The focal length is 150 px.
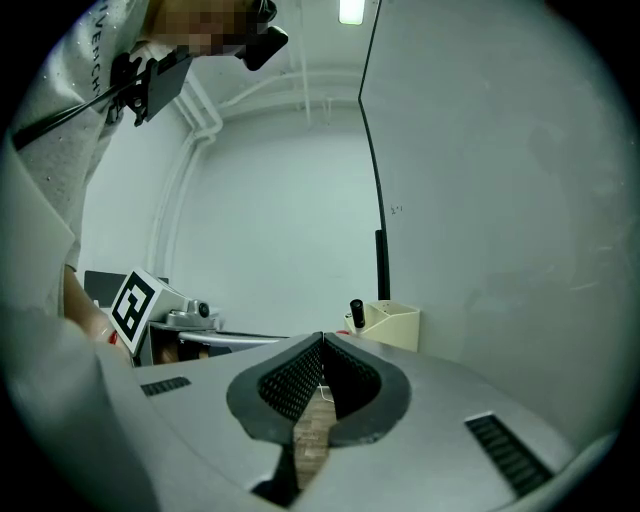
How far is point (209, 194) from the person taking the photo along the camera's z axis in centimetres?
163.2

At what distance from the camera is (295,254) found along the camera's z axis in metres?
1.502

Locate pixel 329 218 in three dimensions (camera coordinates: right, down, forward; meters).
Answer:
(0.085, -0.374, 1.550)

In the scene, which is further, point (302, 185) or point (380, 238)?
point (302, 185)

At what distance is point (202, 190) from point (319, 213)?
1.649 m

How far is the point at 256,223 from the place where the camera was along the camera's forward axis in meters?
1.559

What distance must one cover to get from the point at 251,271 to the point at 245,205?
767 millimetres

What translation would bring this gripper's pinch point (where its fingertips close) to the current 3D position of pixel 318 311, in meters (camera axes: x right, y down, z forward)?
(-0.021, 0.506, 1.312)

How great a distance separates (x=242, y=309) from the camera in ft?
4.689

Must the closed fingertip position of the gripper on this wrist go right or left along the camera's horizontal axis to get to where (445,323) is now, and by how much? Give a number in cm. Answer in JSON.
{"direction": "right", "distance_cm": 16.9}

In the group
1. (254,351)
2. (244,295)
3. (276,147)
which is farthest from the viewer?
(276,147)

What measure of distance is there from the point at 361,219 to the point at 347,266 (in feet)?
1.704

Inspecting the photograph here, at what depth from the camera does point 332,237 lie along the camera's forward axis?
1.520 m

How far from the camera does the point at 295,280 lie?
1465 millimetres

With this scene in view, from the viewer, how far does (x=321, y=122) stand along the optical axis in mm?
1768

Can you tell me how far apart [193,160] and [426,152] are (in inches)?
102.11

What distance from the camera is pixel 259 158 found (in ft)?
5.540

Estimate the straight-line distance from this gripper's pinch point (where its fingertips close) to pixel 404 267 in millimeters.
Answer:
231

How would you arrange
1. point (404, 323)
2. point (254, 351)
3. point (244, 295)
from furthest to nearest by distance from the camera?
point (244, 295), point (404, 323), point (254, 351)

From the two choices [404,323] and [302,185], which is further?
[302,185]

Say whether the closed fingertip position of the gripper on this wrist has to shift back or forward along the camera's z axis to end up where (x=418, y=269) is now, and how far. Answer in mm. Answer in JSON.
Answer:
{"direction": "forward", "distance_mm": 117}

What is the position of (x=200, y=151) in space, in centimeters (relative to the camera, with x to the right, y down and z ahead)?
(-172.5, -146.9, 156.0)

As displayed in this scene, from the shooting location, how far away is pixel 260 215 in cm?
157.1

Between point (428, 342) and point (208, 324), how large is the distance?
30.7 centimetres

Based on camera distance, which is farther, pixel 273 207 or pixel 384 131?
pixel 273 207

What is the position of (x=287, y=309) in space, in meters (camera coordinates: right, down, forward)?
(-0.335, 0.548, 1.426)

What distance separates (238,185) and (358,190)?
144.6 centimetres
